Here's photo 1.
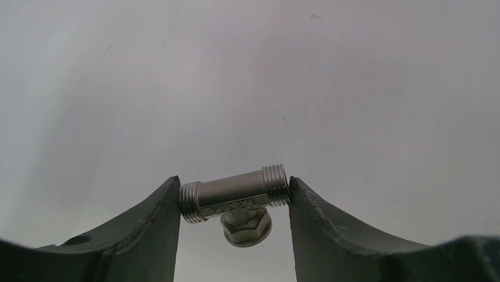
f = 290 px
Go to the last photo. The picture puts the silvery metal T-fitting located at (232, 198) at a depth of 13.3 centimetres.
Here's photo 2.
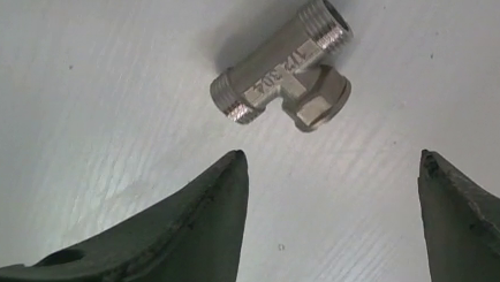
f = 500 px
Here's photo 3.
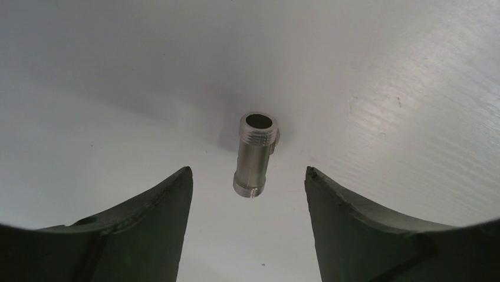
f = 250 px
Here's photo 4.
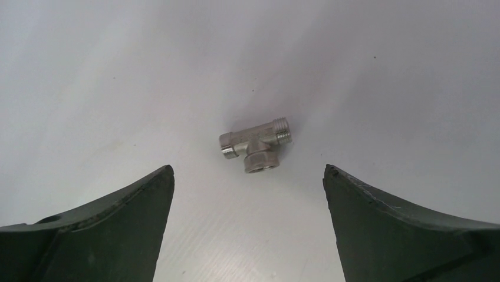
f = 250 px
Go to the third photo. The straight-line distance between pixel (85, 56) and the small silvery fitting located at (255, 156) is 12.0 centimetres.
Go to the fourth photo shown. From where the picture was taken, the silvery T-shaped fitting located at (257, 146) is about 19.0 centimetres away.
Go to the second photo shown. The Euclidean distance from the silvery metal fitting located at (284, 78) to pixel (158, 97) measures 5.0 centimetres.
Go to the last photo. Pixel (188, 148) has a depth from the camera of 21.1 centimetres.
